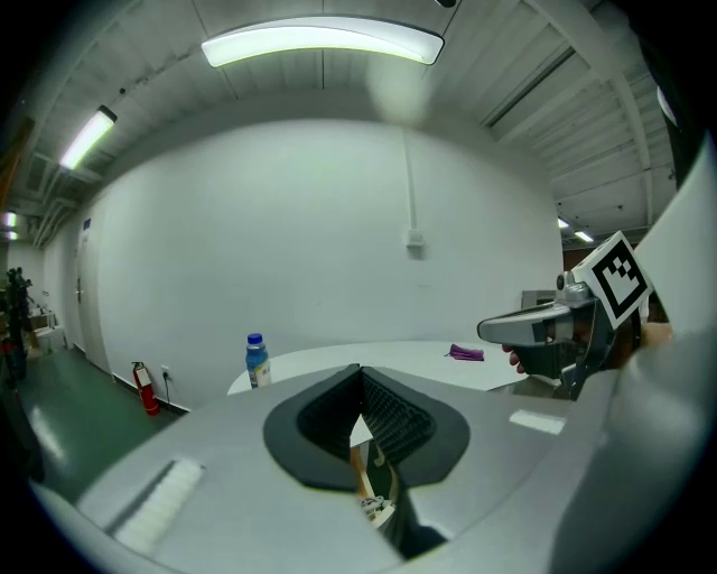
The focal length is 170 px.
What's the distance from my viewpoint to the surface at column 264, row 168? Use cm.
84.6 cm.
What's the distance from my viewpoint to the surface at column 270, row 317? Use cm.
86.6 cm.
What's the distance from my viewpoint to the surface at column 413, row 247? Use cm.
98.2 cm.
